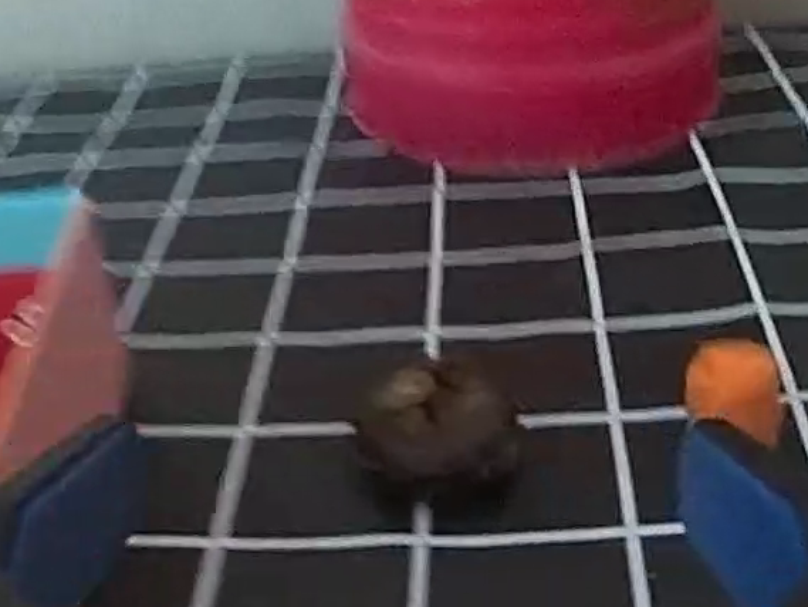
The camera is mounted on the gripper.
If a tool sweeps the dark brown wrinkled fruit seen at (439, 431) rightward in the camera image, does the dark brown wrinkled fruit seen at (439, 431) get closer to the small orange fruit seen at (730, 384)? yes
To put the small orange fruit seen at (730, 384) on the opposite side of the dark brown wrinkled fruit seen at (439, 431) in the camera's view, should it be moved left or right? left
